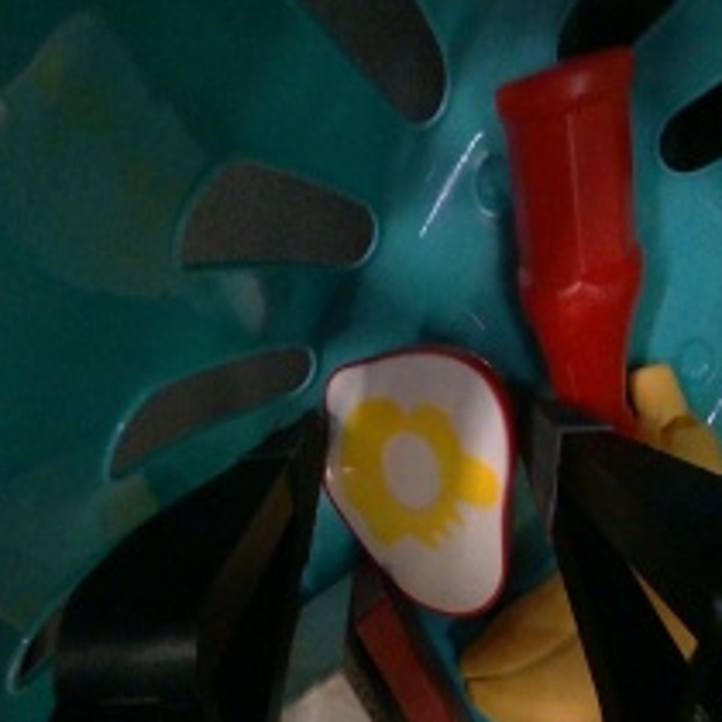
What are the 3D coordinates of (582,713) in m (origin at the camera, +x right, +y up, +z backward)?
(0.058, -0.069, -0.136)

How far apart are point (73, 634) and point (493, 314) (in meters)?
0.109

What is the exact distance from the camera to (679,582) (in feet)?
0.245

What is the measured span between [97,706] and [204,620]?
16mm

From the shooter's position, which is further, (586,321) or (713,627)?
(586,321)

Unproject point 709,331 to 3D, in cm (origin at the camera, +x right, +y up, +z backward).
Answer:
(9.4, 0.6, -13.9)

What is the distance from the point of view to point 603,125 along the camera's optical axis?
0.345ft

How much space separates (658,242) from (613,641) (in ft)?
0.256

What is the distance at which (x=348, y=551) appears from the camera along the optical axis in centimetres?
16.8

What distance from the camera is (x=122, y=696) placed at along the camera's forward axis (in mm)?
72

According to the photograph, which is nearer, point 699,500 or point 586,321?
point 699,500

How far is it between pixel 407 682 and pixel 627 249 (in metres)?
0.101

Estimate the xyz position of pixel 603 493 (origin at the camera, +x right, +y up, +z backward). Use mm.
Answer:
(45, -18, -97)

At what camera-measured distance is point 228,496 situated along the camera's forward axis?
0.099 m

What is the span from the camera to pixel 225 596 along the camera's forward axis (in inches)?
3.18

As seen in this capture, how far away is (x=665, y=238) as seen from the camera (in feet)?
0.445

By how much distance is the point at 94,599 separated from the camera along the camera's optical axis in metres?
0.075

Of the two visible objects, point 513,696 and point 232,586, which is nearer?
point 232,586

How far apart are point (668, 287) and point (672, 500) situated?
0.070 m

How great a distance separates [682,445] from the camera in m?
0.129

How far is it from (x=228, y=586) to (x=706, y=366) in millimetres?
131
